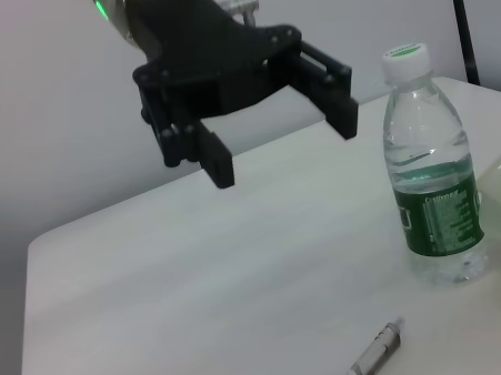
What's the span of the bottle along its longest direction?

About 0.180 m

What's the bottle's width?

About 0.057 m

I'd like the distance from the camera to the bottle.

About 0.463 m

